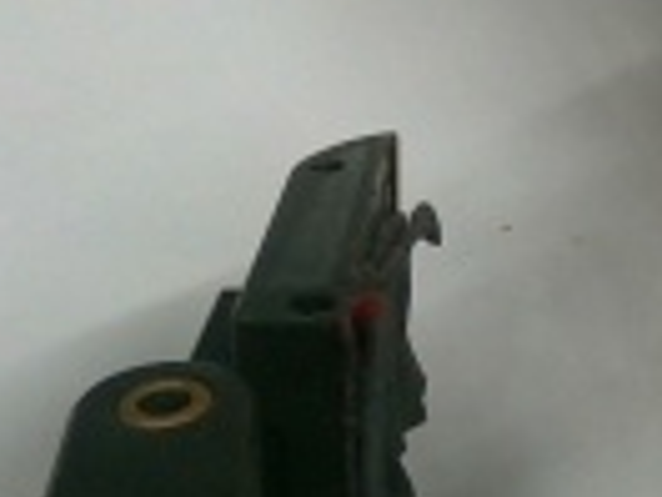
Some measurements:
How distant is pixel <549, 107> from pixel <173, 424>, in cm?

10.4 cm

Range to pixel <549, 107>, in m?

0.161 m

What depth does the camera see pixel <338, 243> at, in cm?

8.3 cm

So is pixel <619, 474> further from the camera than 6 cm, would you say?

Yes

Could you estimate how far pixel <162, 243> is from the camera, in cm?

14.6 cm

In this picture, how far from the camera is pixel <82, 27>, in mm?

166 mm

